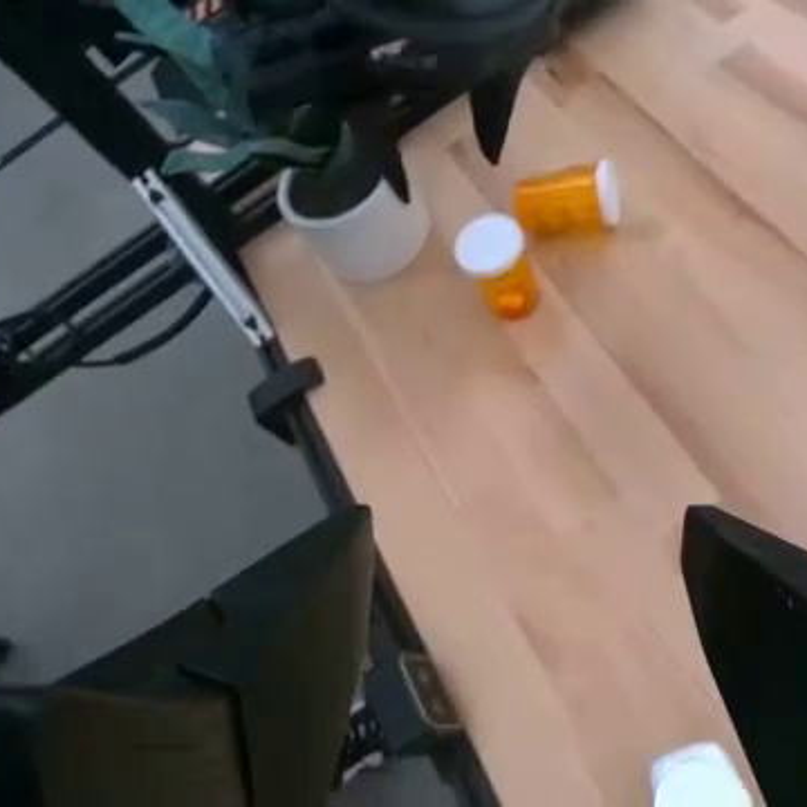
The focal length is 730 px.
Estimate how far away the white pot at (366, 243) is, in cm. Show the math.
True span ≈ 10.2 cm
Edges: (287, 223), (423, 236)
Apparent span = √((423 - 287)² + (236 - 223)²) = 137 px
Distance = focal length · true span / apparent span = 730 · 10.2 / 137 = 54.4 cm
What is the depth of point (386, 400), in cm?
52.3
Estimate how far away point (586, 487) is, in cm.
44.8
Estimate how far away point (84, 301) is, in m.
0.653
